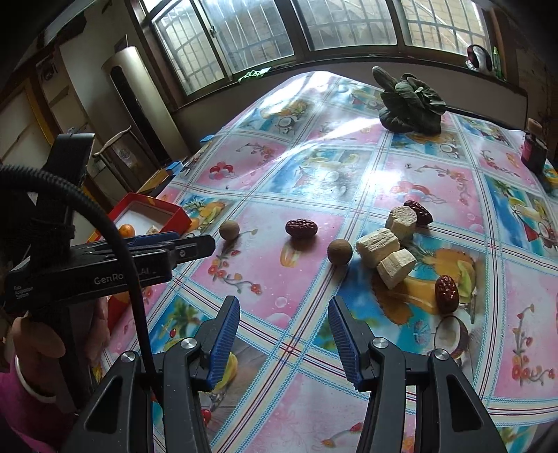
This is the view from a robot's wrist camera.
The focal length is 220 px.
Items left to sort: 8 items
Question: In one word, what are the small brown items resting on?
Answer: Tablecloth

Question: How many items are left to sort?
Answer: There are 8 items left to sort.

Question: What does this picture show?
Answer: Small brown items, pale chunks and a dark leafy bunch lie on a colorful patterned tablecloth near some windows, with black gripper fingers in front and another gripper held by hand at the left.

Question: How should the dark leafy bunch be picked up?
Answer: Grip it gently around its thicker part so the leaves aren't crushed.

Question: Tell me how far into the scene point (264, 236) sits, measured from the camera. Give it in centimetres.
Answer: The estimated depth of point (264, 236) from the camera is 22.5 cm.

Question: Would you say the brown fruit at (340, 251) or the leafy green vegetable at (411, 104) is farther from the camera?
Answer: Between the brown fruit at (340, 251) and the leafy green vegetable at (411, 104), the one lying at greater depth is the leafy green vegetable.

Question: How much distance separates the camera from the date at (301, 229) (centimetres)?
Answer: The date at (301, 229) has a depth from the camera of 19.6 cm.

